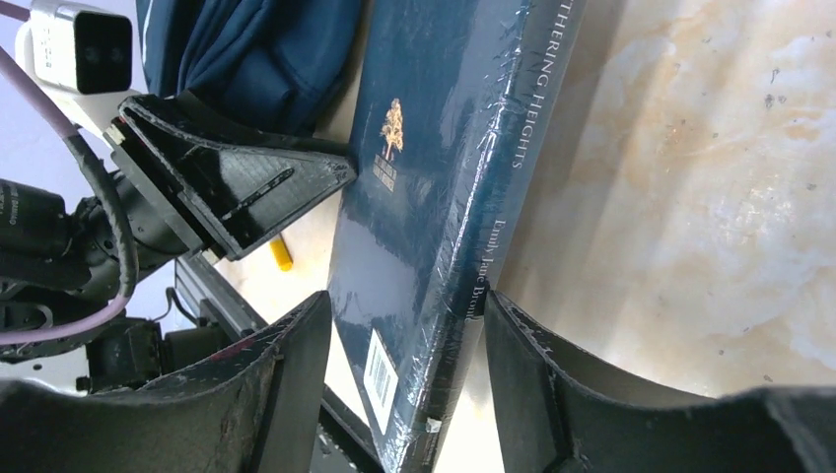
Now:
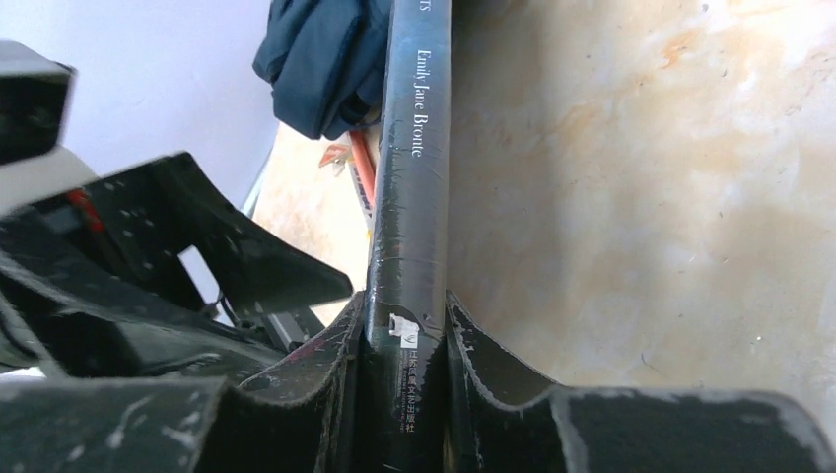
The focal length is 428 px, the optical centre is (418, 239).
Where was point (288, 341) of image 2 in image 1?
[239, 330]
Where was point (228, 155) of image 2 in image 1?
hidden
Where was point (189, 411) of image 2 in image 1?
on the gripper
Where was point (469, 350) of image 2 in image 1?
on the gripper
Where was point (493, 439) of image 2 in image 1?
on the gripper
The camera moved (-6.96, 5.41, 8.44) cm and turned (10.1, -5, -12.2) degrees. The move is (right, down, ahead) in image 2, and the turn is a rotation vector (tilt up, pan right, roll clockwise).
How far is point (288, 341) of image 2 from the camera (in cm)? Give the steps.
Match in image 1: (239, 330)
Lens distortion: small
Corrected for the turn = (239, 330) rotated by (-10.1, 5, 12.2) degrees = (251, 370)
Parallax in x = 251 - 288 = -37 px
Pixels from centre = 251 - 418 = -167 px
Depth = (focal length * move right - pixels from centre * move ahead) / parallax = (428 * (-6.96) - (-167) * 8.44) / (-37) = (-2978.88 - (-1409.48)) / (-37) = -1569.4 / (-37) = 42.4 cm
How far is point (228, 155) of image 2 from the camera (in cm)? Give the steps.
Match in image 1: hidden, so can't triangulate
Depth by eye ~ 67.3 cm
